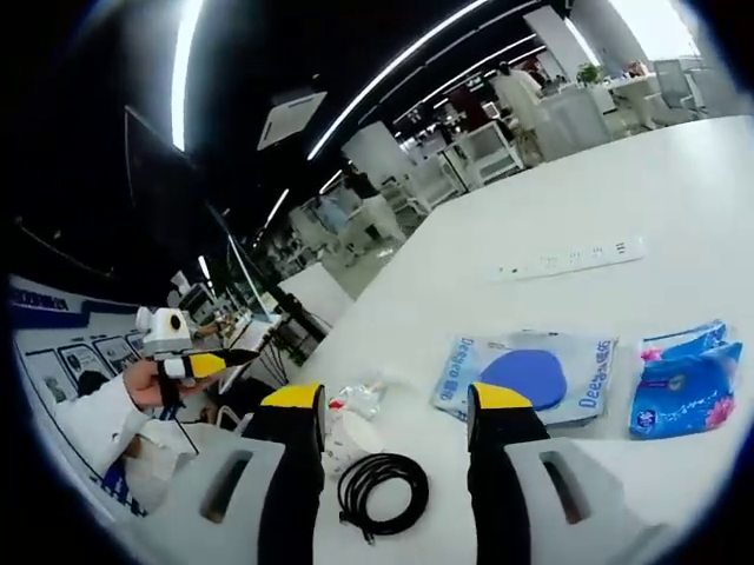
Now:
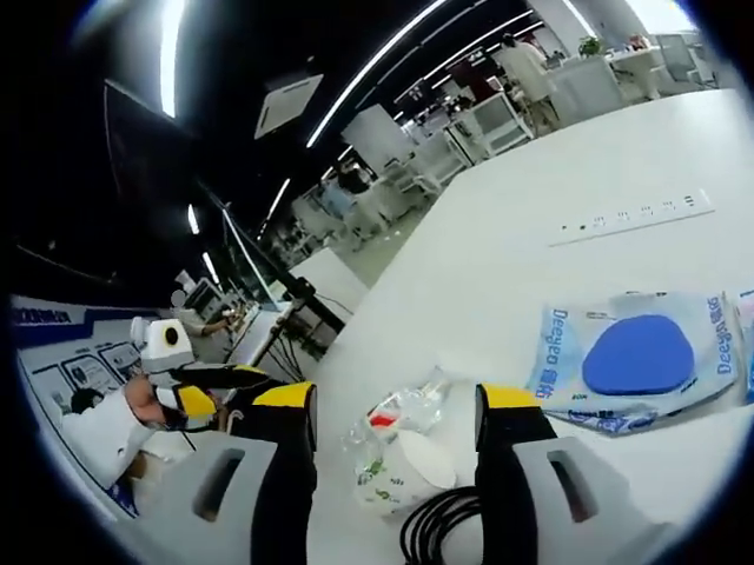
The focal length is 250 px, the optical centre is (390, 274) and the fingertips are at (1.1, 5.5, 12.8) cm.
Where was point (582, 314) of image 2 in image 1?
[485, 344]
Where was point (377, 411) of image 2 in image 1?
[334, 398]
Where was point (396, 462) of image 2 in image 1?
[340, 432]
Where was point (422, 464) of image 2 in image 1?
[359, 436]
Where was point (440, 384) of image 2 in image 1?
[377, 384]
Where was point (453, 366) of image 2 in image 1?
[389, 373]
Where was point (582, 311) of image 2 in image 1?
[485, 341]
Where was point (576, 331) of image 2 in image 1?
[477, 355]
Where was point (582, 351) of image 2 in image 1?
[478, 370]
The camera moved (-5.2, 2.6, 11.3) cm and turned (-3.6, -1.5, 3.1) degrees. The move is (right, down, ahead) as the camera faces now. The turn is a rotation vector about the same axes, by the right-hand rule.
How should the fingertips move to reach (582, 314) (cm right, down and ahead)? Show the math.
Match in image 1: (485, 344)
Lens distortion: too large to triangulate
Estimated depth ≈ 18.7 cm
Right of the camera ≈ 18.6 cm
Down from the camera ≈ 3.9 cm
From the fingertips = (right, down, depth) − fingertips = (18.6, 3.9, 18.7) − (1.1, 5.5, 12.8) = (17.5, -1.6, 5.9) cm
Is that point where the fingertips would close? no
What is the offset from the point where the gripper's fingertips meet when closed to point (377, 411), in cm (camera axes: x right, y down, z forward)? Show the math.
Match in image 1: (334, 398)
Lens distortion: too large to triangulate
Estimated depth ≈ 23.4 cm
Right of the camera ≈ -1.4 cm
Down from the camera ≈ 14.4 cm
From the fingertips = (right, down, depth) − fingertips = (-1.4, 14.4, 23.4) − (1.1, 5.5, 12.8) = (-2.5, 8.9, 10.6) cm
Is that point where the fingertips would close? no
